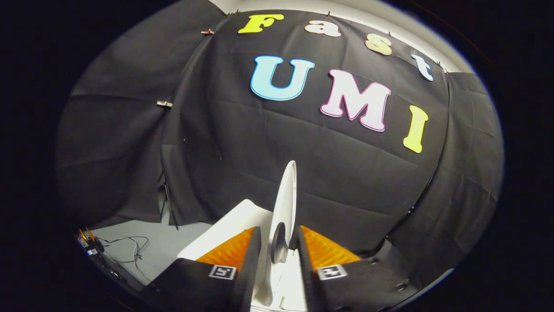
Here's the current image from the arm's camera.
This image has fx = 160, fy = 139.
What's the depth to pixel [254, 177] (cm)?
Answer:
80.0 cm
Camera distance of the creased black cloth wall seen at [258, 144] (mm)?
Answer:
772 mm
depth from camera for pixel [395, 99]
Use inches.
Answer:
23.8 in
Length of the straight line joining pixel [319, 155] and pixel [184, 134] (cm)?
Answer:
81.3 cm
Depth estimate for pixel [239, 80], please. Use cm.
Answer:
74.9 cm
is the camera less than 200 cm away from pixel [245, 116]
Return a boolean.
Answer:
True
